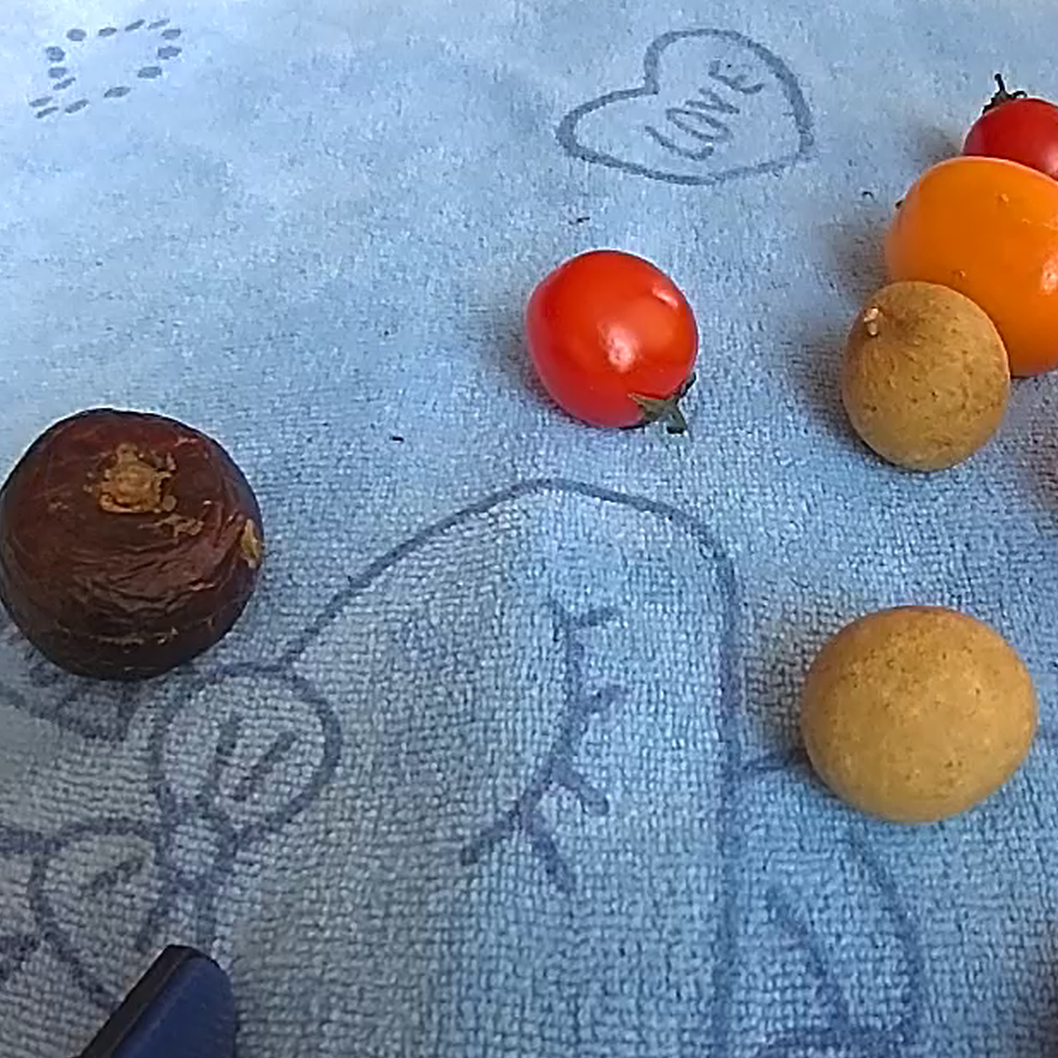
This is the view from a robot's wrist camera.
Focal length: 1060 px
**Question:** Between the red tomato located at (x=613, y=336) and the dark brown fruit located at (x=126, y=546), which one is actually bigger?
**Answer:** the dark brown fruit

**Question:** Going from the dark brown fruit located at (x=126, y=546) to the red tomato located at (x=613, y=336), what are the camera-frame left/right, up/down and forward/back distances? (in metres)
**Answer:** right 0.063 m, up 0.032 m, forward 0.025 m

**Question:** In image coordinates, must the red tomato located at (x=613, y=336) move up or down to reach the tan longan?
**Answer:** down

